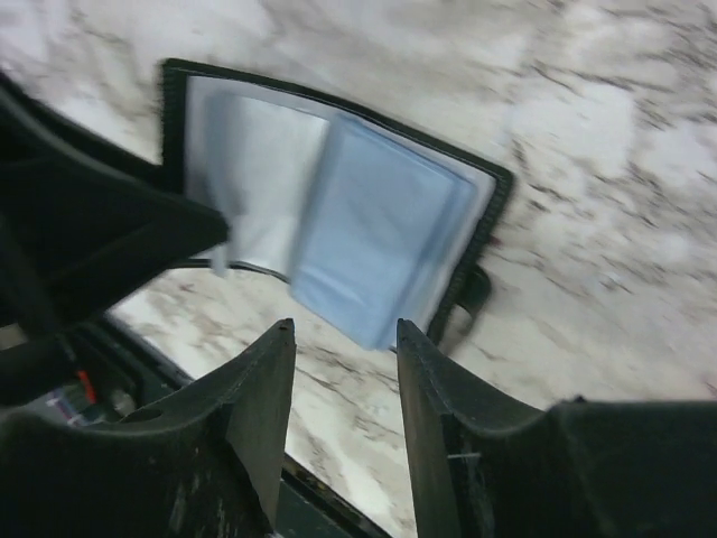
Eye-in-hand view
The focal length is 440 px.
Relative to the camera, the point at <607, 165> sits at a depth of 0.154 m.
The distance from the camera to the point at <587, 102> is 0.150 m.
The point at <110, 285> appears at a camera distance of 0.176 m.
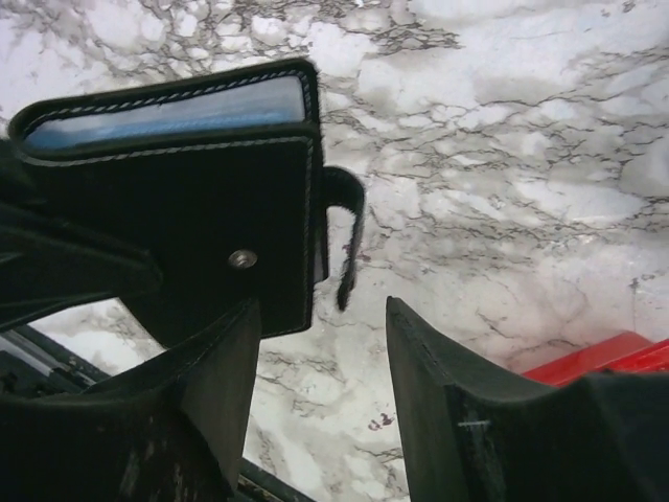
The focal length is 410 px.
Relative to the camera, the point at <98, 69> sits at a depth of 0.428 m.
The distance from the camera to the point at <482, 334> is 0.292 m.
The point at <333, 136> appears at a camera distance of 0.332 m.
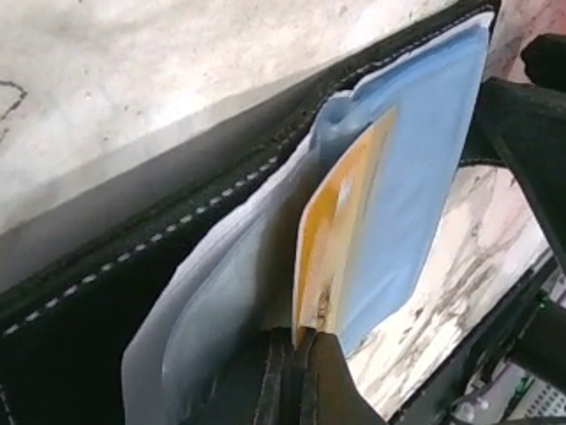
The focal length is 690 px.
Relative to the camera, the point at <214, 417> sits at a depth of 0.094 m.
The distance from the camera to the point at <196, 166> is 0.121 m.
The point at <466, 152> appears at a camera distance of 0.213 m.
